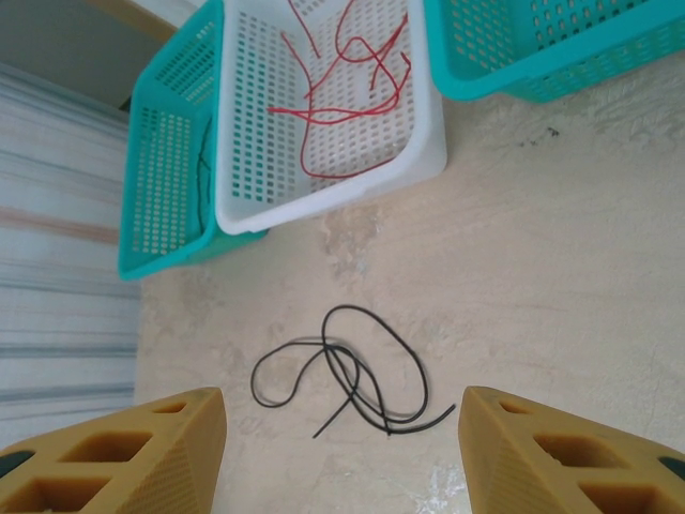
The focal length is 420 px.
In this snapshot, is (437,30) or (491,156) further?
(491,156)

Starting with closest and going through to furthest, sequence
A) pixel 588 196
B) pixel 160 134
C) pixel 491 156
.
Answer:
pixel 588 196 < pixel 491 156 < pixel 160 134

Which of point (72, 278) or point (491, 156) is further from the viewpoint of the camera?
point (72, 278)

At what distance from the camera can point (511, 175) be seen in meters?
0.355

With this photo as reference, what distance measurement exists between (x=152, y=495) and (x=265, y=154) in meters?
0.472

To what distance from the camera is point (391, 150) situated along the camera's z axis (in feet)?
1.435

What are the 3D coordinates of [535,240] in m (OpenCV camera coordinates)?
(0.155, -0.011, 0.333)

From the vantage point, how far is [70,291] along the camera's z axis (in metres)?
0.773

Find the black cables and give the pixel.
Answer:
(343, 368)

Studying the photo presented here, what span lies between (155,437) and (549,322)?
31.2 centimetres

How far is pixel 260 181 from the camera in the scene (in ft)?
1.617

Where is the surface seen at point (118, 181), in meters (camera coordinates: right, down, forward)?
(-0.467, -0.154, 0.883)

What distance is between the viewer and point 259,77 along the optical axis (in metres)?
0.524

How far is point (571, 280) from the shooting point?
1.020 feet

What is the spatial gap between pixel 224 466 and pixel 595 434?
1.880ft

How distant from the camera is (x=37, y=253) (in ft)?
2.456

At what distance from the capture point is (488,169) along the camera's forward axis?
0.369m

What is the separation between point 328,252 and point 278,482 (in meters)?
0.269
